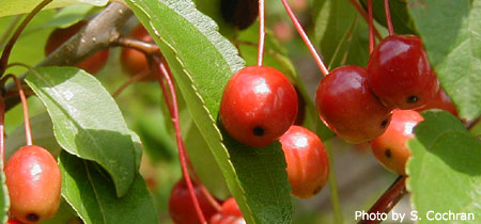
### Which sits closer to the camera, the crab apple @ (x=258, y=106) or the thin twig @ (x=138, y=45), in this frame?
the crab apple

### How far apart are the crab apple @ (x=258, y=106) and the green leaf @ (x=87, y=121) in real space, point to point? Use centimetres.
approx. 3.0 cm

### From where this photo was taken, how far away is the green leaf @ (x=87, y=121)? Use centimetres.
approx. 16.6 cm

